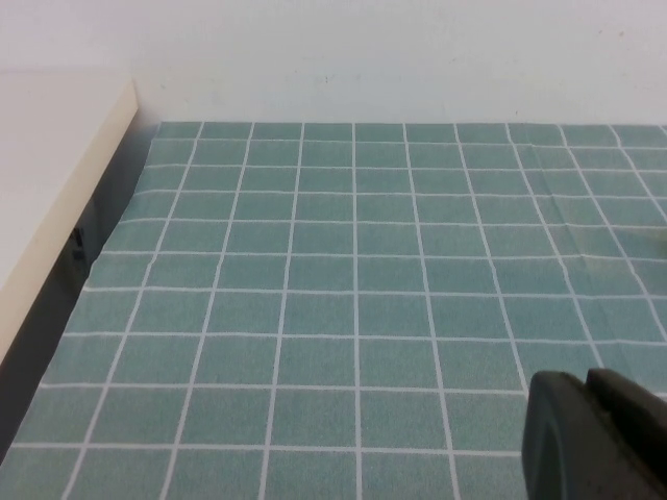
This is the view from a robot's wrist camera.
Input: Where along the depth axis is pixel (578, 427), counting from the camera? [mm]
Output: Approximately 92 mm
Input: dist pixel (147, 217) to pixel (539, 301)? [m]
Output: Approximately 0.294 m
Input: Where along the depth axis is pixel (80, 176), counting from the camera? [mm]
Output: Approximately 476 mm
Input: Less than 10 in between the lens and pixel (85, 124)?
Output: No
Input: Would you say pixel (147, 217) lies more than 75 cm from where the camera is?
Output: No
